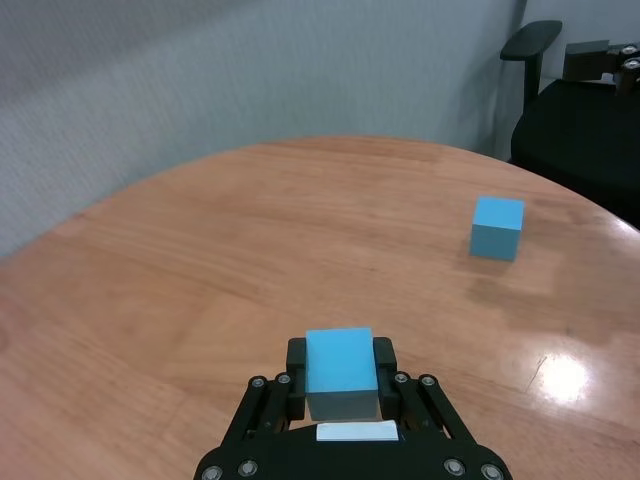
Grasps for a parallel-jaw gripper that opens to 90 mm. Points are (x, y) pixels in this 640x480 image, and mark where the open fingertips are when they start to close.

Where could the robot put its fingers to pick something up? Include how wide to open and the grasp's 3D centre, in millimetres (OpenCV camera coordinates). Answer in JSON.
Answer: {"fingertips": [[456, 231], [535, 242]], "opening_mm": 52, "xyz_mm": [127, -5, 277]}

